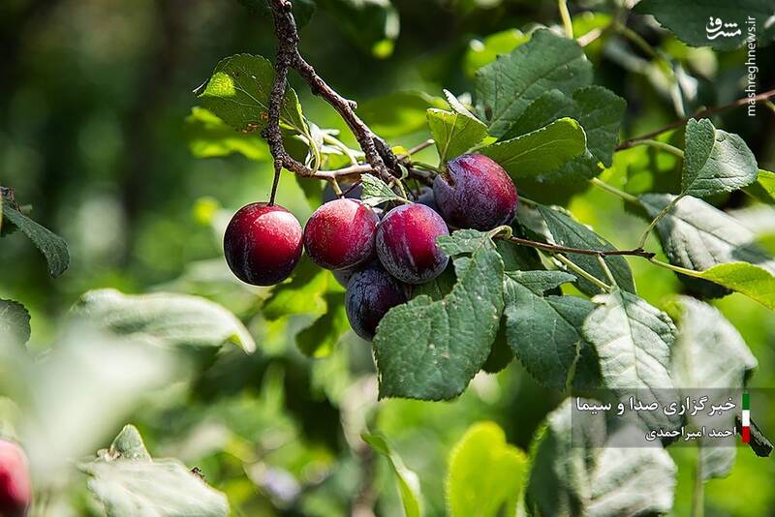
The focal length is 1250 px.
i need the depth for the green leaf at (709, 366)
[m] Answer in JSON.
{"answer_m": 0.493}
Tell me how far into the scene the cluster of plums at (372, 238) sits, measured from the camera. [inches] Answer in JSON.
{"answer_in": 19.0}
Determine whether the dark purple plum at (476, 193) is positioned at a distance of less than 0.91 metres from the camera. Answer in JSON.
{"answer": true}
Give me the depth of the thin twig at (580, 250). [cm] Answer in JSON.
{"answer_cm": 48.8}
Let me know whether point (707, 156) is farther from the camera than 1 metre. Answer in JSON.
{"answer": false}
